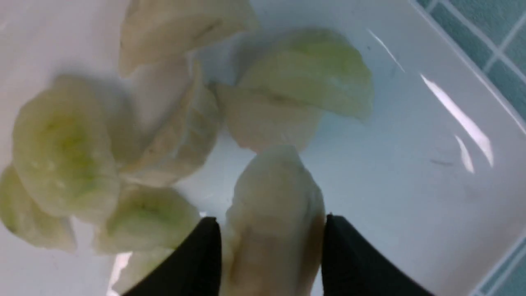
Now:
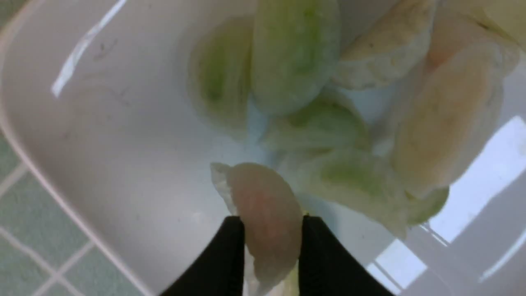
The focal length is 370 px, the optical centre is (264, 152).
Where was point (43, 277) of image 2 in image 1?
out of view
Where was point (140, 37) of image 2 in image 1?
out of view
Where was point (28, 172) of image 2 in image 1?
out of view
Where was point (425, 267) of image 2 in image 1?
out of view
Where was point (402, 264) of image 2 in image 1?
out of view
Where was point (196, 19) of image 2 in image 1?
out of view
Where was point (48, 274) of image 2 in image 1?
out of view
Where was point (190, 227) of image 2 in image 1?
out of view
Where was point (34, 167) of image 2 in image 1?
out of view
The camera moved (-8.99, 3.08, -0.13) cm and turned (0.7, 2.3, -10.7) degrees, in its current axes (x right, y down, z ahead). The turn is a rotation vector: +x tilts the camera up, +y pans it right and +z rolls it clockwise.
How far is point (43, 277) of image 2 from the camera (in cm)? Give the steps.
In image 1: out of view, so can't triangulate
Estimated depth ~ 15.6 cm
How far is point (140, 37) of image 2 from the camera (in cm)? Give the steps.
In image 1: out of view, so can't triangulate
Estimated depth ~ 13.7 cm
